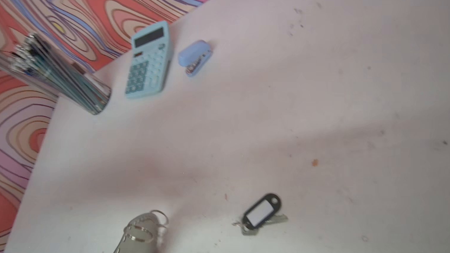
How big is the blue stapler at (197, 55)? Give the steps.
True span ≈ 6.2 cm
Endpoints: (183, 66), (210, 47)
Span in the image = √((210 - 183)² + (66 - 47)²) = 33 px
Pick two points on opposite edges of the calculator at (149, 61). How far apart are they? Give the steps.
True span ≈ 15.4 cm
Endpoints: (145, 95), (155, 23)
Span in the image = √((155 - 145)² + (95 - 23)²) = 73 px
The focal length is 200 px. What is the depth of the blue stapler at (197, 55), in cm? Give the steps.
Distance from the camera = focal length × true span / span in the image = 200 × 6.2 / 33 = 37.6 cm
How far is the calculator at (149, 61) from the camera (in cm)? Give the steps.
Distance from the camera = focal length × true span / span in the image = 200 × 15.4 / 73 = 42.2 cm
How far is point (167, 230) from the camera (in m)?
0.296
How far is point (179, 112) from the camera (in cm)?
37.3
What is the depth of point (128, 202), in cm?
36.1
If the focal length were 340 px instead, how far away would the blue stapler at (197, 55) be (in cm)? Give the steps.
Distance from the camera = focal length × true span / span in the image = 340 × 6.2 / 33 = 63.9 cm
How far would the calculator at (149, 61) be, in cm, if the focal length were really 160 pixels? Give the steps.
Distance from the camera = focal length × true span / span in the image = 160 × 15.4 / 73 = 33.8 cm
